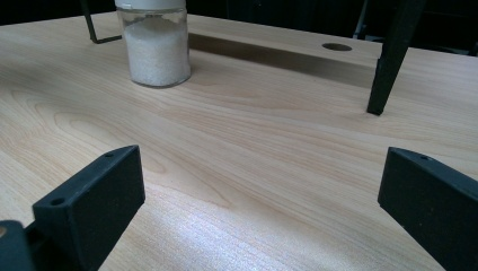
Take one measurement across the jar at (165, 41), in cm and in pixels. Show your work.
Physical size ~ 7.9 cm
Opposite edges: (127, 44), (187, 40)
Size in pixels = sqrt((187 - 127)**2 + (44 - 40)**2) = 60 px
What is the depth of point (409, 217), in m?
0.078
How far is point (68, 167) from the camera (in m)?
0.202
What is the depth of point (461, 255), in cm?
6.3
